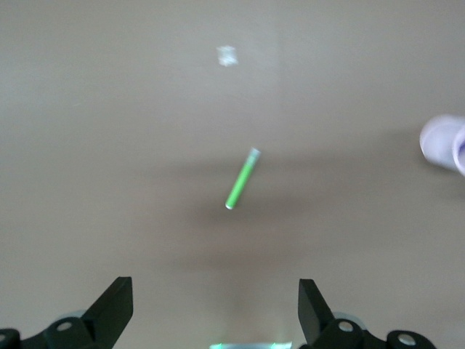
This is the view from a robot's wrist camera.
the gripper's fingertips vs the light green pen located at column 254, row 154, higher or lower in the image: Lower.
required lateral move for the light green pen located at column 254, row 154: Right.
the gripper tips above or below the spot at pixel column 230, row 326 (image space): Above.
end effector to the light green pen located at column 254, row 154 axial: 39.1 cm.
